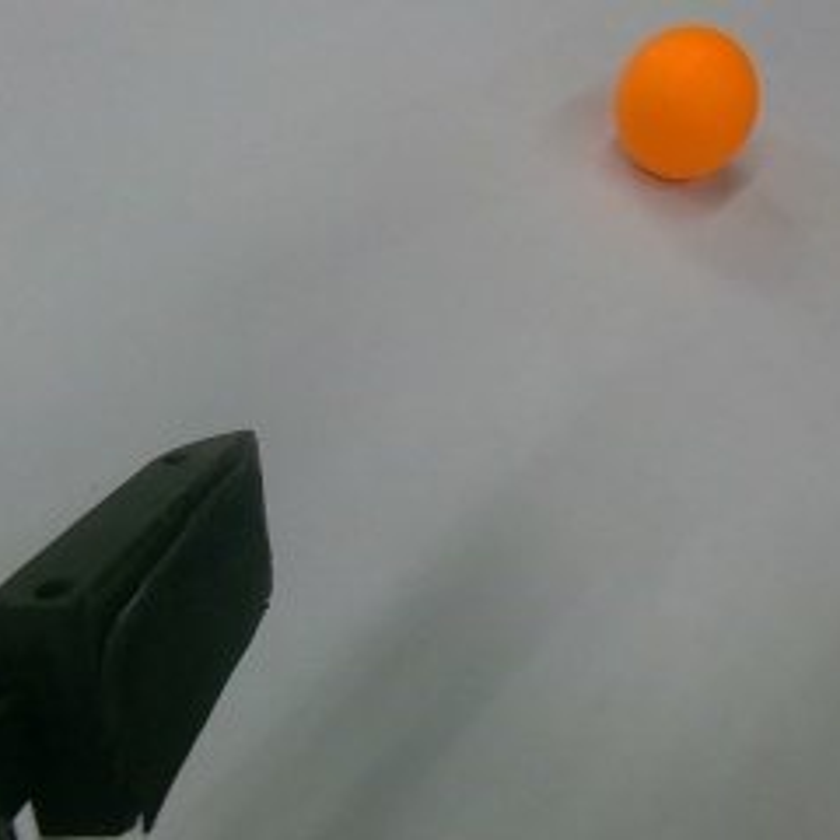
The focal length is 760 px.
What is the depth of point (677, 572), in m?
0.16
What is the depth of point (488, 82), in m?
0.24
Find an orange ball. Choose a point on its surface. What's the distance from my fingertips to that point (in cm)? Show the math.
Where the fingertips would meet: pixel (572, 471), depth: about 11.4 cm
Orange ball: pixel (691, 78), depth: about 19.8 cm
Forward = object depth - fingertip depth = 19.8 - 11.4 = 8.4 cm
Right of the fingertips: about 3.8 cm
Down from the fingertips: about -9.7 cm
Straight-line distance = sqrt(forward^2 + right^2 + down^2) = sqrt(8.4^2 + 3.8^2 + (-9.7)^2) = 13.4 cm
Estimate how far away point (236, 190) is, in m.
0.20
